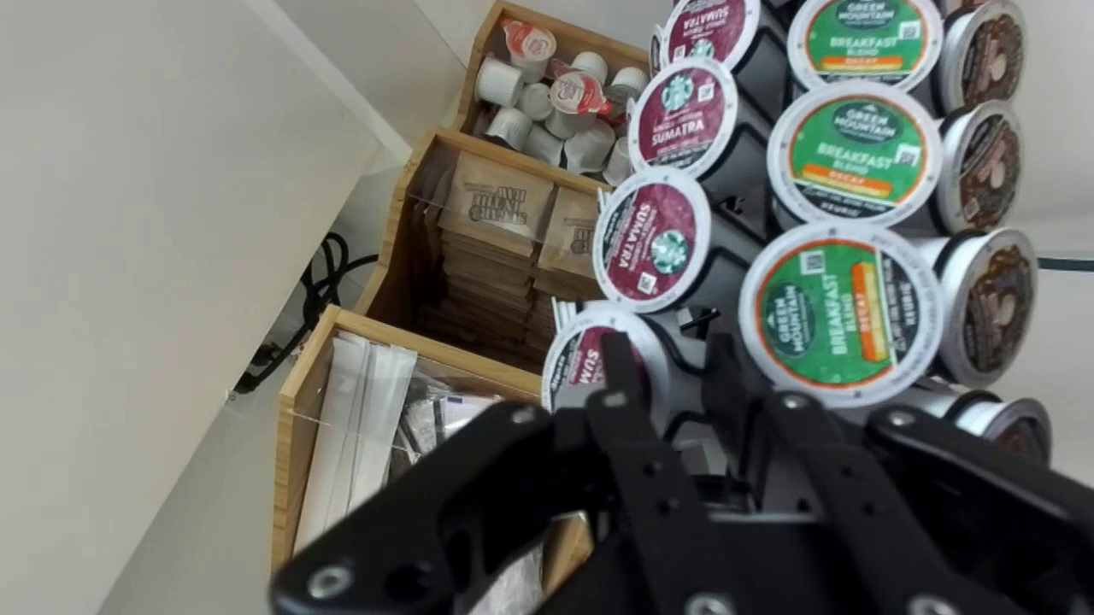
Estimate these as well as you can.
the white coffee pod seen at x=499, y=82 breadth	33 mm.
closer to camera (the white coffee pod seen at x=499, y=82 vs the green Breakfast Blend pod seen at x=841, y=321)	The green Breakfast Blend pod.
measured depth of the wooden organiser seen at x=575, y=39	460 mm.
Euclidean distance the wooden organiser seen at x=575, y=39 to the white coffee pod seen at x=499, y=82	65 mm.
